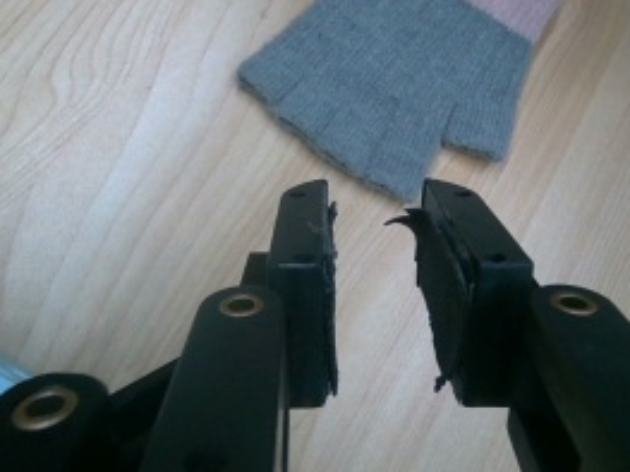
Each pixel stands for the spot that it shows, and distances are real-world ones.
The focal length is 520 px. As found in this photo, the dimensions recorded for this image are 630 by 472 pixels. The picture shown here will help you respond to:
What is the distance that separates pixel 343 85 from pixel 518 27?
9.2cm

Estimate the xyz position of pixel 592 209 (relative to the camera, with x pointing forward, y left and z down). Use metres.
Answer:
(0.233, -0.129, -0.012)

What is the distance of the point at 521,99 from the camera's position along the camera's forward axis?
244mm

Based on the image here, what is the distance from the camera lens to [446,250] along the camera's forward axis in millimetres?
91

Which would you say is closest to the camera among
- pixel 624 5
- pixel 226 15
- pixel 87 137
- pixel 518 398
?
pixel 518 398

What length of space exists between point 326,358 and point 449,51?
188mm

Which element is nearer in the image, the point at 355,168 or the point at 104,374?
the point at 104,374

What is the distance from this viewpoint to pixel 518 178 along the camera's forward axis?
231 millimetres

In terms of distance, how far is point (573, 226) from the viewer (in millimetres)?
229

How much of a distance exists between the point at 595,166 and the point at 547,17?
7.5 cm

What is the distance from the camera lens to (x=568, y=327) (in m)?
0.07

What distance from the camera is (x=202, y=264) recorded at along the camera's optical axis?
0.20 metres

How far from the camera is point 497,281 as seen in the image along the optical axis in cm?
7.9

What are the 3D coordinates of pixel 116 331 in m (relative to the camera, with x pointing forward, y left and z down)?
(0.187, 0.070, 0.034)

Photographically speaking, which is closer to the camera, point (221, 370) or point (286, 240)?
point (221, 370)

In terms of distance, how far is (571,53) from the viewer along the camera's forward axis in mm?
257

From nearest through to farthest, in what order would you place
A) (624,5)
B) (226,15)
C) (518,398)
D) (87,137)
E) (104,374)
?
(518,398)
(104,374)
(87,137)
(226,15)
(624,5)

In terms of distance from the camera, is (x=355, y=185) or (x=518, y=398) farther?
(x=355, y=185)

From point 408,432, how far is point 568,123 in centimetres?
16.3

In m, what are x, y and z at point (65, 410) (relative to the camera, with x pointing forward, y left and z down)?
(0.060, 0.028, 0.020)

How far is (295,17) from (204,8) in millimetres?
40

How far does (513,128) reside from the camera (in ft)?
0.77

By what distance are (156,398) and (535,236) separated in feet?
0.64
